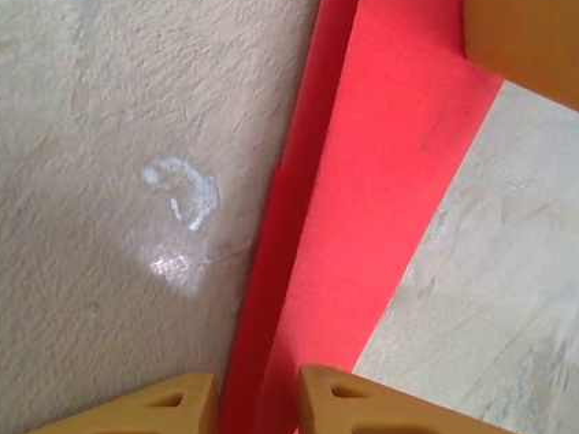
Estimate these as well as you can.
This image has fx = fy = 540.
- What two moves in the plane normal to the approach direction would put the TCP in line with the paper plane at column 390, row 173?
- 2.7 cm to the right, 3.0 cm up
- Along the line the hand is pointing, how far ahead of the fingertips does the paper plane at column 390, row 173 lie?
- 2.7 cm
